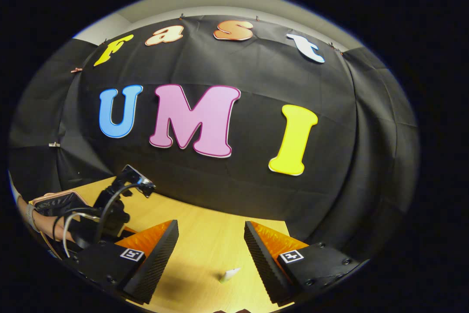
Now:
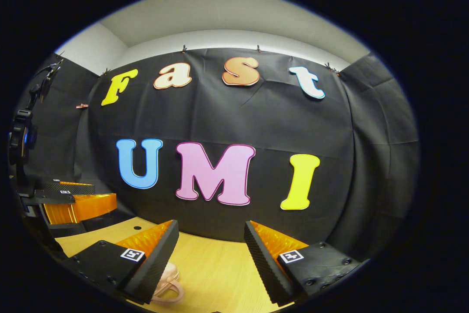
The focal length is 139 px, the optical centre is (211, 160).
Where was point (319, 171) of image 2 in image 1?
[316, 131]
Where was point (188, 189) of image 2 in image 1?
[162, 135]
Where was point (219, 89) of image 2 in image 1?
[209, 42]
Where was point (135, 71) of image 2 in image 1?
[131, 36]
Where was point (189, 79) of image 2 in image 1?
[180, 36]
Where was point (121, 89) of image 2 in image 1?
[114, 51]
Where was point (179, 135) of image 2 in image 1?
[160, 80]
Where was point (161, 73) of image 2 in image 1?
[154, 34]
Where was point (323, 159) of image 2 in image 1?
[322, 118]
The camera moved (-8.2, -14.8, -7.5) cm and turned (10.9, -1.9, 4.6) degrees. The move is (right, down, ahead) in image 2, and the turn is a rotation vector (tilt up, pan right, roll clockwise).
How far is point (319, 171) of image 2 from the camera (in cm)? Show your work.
In image 1: (316, 131)
Lens distortion: too large to triangulate
Depth by eye ≈ 52.2 cm
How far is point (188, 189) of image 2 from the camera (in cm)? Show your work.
In image 1: (162, 135)
Lens distortion: too large to triangulate
Depth by eye ≈ 64.5 cm
